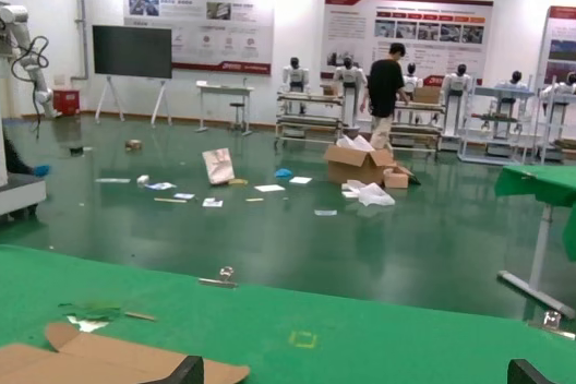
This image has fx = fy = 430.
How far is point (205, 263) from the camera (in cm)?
257.4
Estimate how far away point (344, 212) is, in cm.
360.0
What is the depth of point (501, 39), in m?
6.08
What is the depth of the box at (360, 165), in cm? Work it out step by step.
Physical size ≈ 57.6 cm
Edges: (328, 163), (384, 168)
Size in pixels = √((384 - 328)² + (168 - 163)²) = 56 px
Distance = focal length × physical size / size in pixels = 430 × 57.6 / 56 = 442.3 cm
